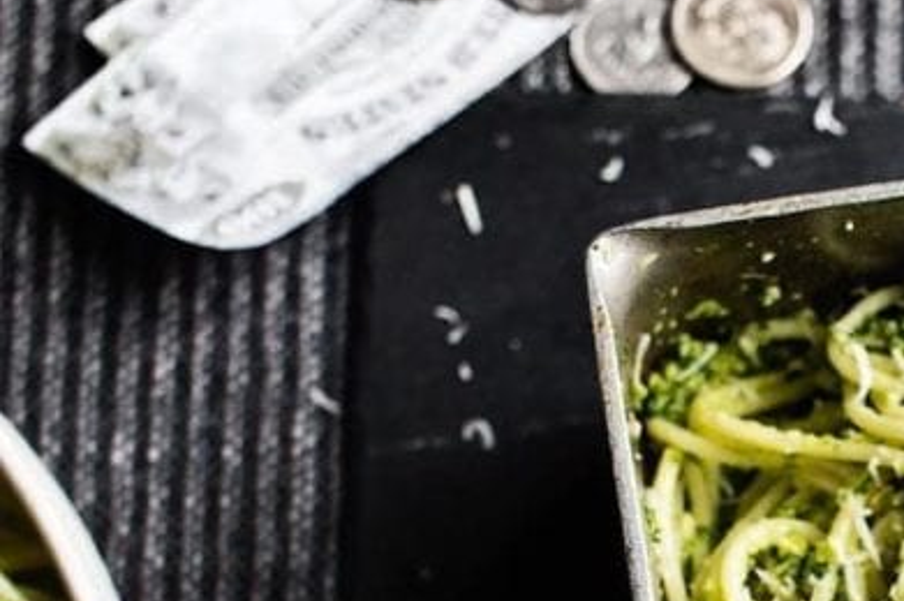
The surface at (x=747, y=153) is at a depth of 72.0 centimetres.
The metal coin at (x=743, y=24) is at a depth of 72.3 centimetres.
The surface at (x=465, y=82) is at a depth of 72.0 centimetres.
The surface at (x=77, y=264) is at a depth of 71.9 centimetres.
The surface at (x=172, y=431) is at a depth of 71.6 centimetres.
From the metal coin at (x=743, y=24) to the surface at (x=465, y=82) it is 5.1 centimetres.
